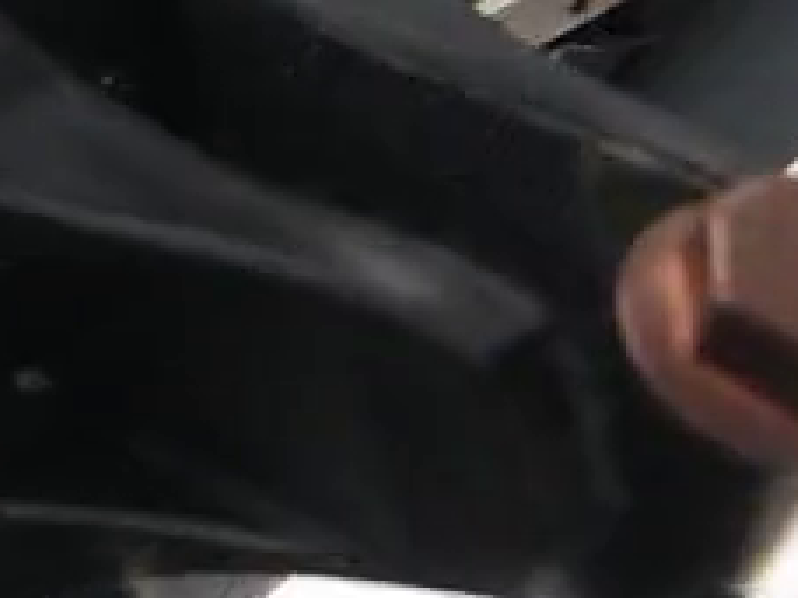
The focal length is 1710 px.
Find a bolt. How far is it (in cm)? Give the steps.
Pixel: (771, 295)
Edges: (771, 180), (771, 463)
Apparent size = 463 − 180 = 283 px
Real size ≈ 1.8 cm
Depth = focal length × real size / apparent size = 1710 × 1.8 / 283 = 10.9 cm
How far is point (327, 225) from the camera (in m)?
0.121
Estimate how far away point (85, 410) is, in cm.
15.6
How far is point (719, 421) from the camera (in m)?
0.106
